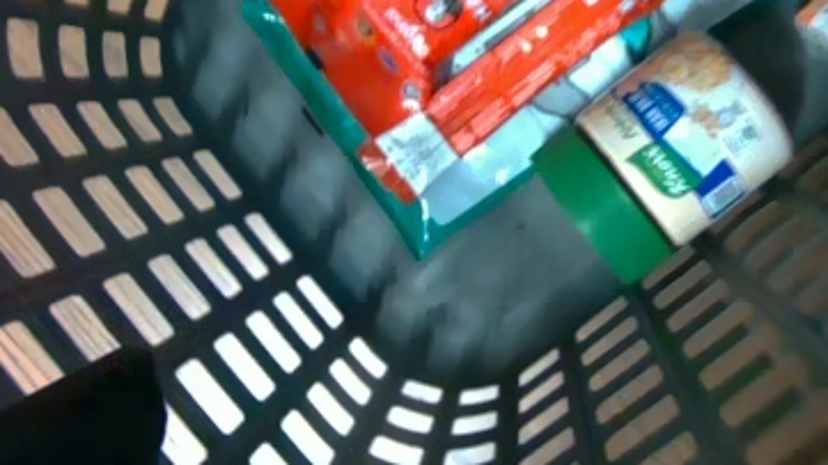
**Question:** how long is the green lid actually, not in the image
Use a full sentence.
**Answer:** The true length of the green lid, not its pixel size, is 6.2 centimetres.

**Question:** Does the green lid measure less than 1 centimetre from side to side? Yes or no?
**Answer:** No.

